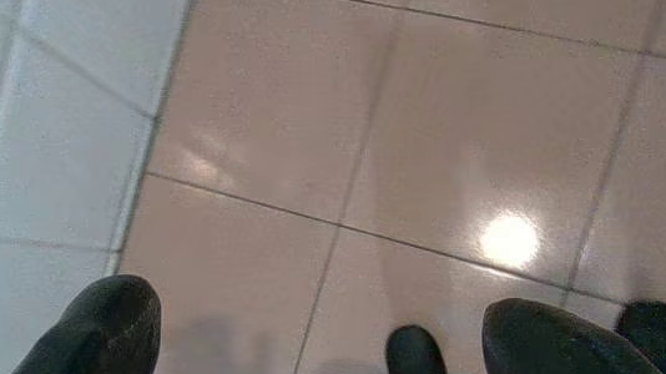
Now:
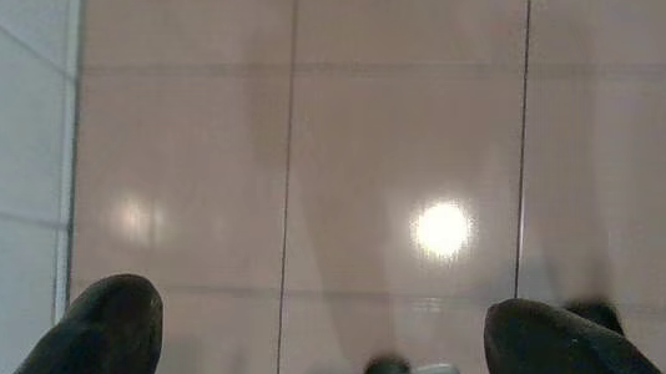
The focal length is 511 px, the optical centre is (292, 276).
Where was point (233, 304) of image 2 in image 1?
[290, 227]
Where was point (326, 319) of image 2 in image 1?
[375, 260]
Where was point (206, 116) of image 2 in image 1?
[306, 40]
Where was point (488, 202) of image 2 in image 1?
[567, 179]
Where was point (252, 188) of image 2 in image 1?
[334, 119]
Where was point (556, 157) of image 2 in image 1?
[653, 147]
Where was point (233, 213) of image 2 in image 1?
[311, 139]
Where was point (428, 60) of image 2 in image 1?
[541, 23]
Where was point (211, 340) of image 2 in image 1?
[261, 256]
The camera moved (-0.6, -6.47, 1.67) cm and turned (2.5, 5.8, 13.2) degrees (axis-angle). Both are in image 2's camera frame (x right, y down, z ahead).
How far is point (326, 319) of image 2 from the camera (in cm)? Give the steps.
Same point in image 1: (375, 260)
Lens distortion: small
Corrected for the turn = (375, 260) rotated by (-2.5, -5.8, -13.2) degrees = (320, 270)
Disparity in y = 270 - 319 = -49 px
Pixels from centre = 270 - 276 = -6 px
Depth = (focal length × move down - pixels from centre × move ahead) / disparity = (511 × (-6.47) - (-6) × 1.67) / (-49) = (-3306.17 - (-10.02)) / (-49) = -3296.15 / (-49) = 67.3 cm
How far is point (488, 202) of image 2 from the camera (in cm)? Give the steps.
Same point in image 1: (567, 179)
Lens distortion: small
Corrected for the turn = (567, 179) rotated by (-2.5, -5.8, -13.2) degrees = (477, 154)
Disparity in y = 154 - 202 = -48 px
Pixels from centre = 154 - 276 = -122 px
Depth = (focal length × move down - pixels from centre × move ahead) / disparity = (511 × (-6.47) - (-122) × 1.67) / (-48) = (-3306.17 - (-203.74)) / (-48) = -3102.43 / (-48) = 64.6 cm
